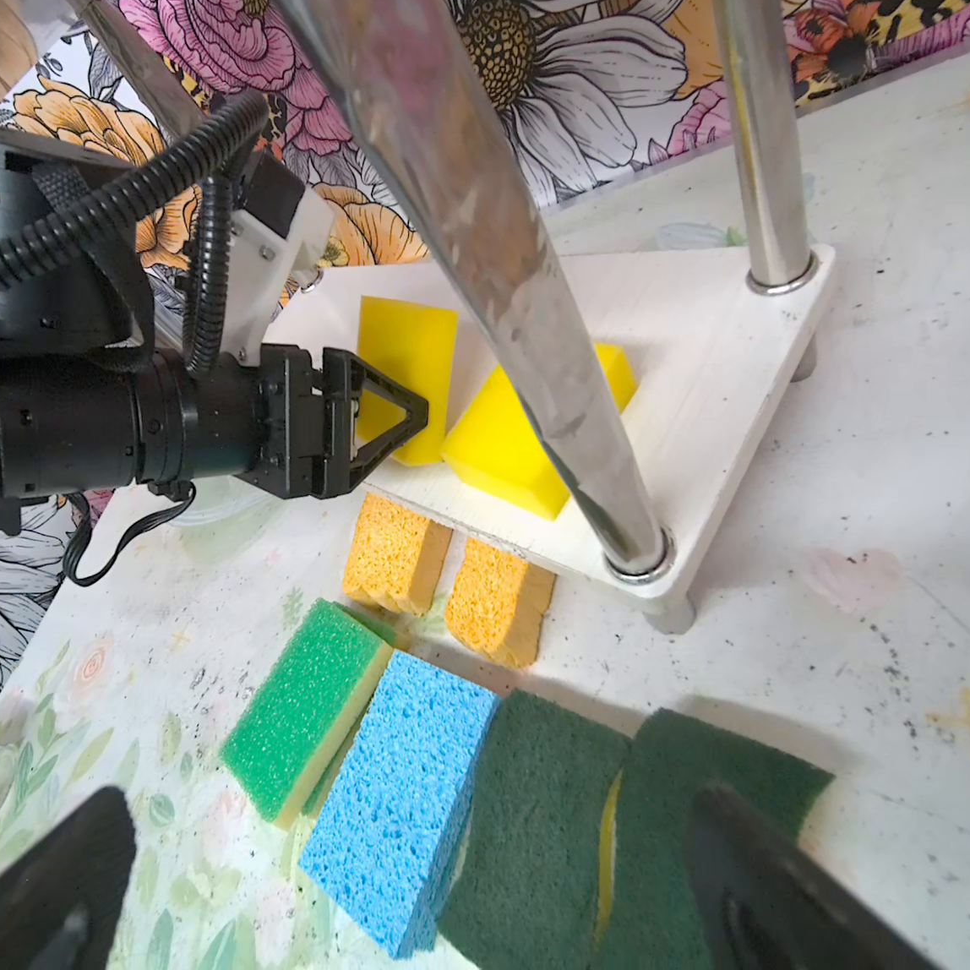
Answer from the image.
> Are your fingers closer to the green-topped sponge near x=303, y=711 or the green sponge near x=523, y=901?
the green sponge
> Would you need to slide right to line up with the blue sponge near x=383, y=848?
no
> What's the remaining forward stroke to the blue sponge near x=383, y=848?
roughly 121 mm
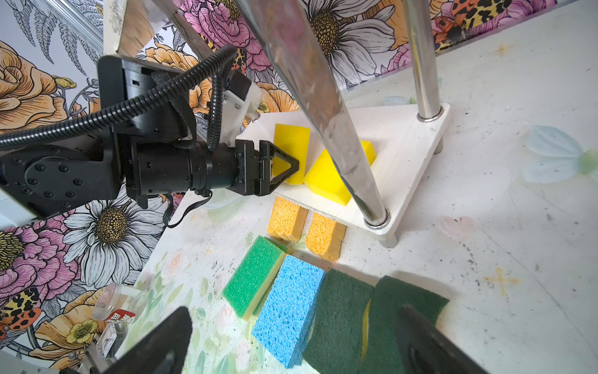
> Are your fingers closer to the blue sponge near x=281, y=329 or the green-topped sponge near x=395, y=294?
the green-topped sponge
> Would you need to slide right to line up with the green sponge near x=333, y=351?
yes
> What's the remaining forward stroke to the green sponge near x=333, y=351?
roughly 82 mm
